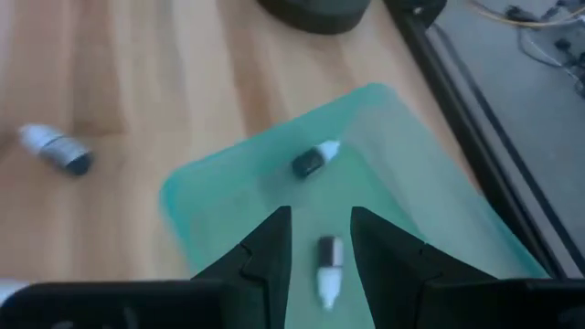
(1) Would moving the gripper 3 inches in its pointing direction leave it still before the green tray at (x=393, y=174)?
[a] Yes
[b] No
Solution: a
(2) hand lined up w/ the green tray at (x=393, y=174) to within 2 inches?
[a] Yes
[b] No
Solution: b
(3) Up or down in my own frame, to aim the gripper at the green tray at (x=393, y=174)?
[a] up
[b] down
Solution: b
